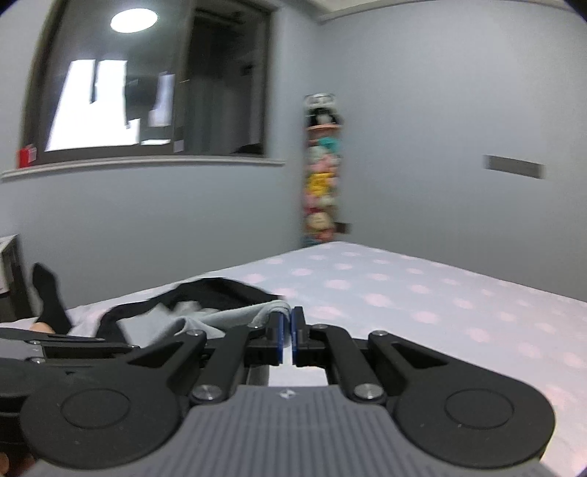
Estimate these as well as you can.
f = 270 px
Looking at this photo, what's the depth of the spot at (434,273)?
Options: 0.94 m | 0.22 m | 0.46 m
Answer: 0.94 m
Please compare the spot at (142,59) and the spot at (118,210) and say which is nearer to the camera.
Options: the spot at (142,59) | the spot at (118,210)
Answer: the spot at (118,210)
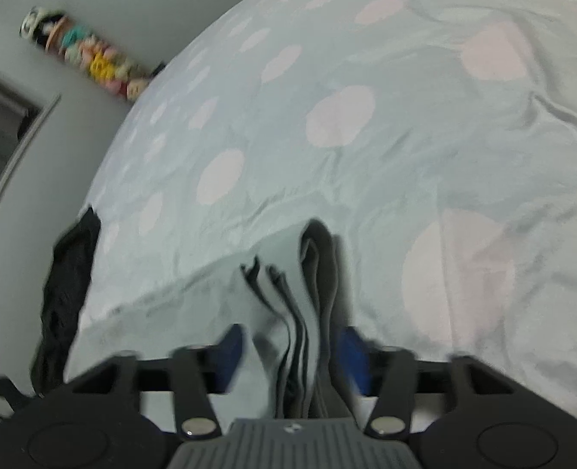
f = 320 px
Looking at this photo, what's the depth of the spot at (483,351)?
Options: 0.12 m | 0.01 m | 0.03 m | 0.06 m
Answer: 0.12 m
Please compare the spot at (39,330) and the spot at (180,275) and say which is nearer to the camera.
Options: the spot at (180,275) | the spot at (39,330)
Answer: the spot at (180,275)
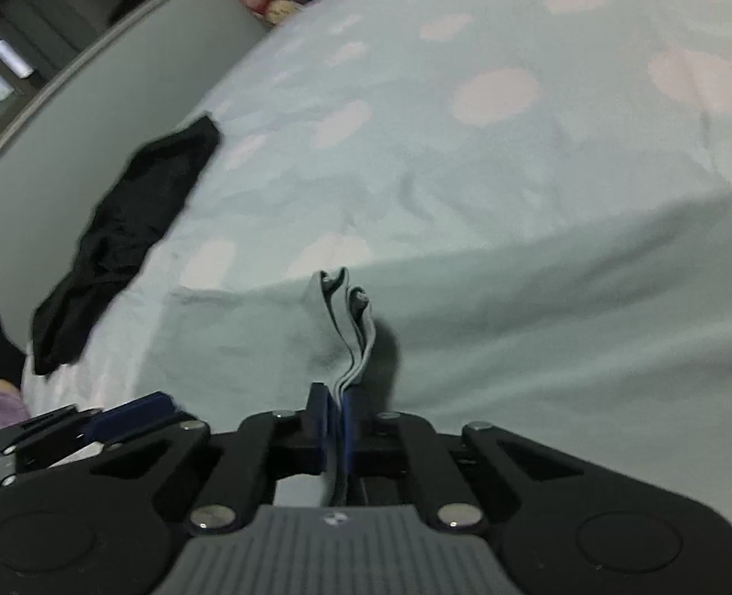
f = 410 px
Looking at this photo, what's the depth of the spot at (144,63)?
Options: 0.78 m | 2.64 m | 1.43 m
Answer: 1.43 m
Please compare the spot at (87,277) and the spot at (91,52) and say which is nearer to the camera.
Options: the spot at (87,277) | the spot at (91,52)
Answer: the spot at (87,277)
